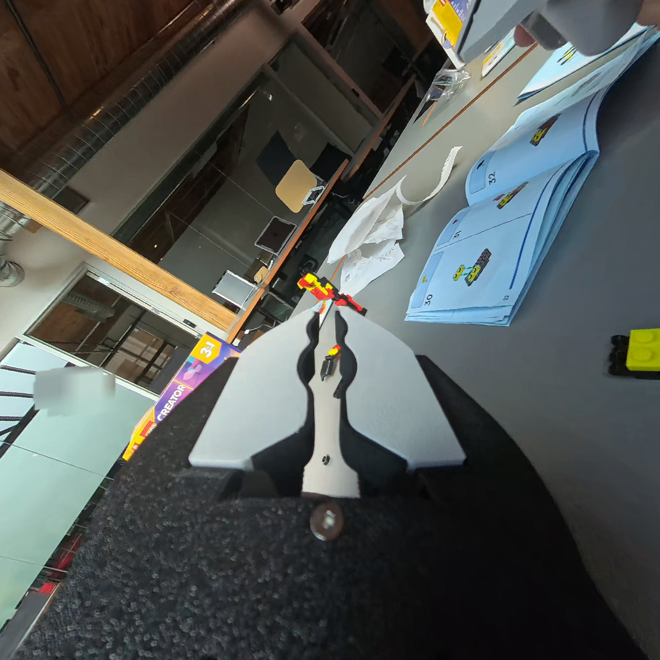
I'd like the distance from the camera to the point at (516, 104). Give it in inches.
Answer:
13.0 inches.
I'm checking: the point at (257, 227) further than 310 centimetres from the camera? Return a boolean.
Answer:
True
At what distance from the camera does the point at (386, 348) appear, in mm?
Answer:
98 millimetres.
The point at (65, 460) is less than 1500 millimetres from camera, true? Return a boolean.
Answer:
False
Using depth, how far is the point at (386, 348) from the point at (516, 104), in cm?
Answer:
41.2 centimetres.
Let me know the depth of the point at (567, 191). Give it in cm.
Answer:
17.9 centimetres.
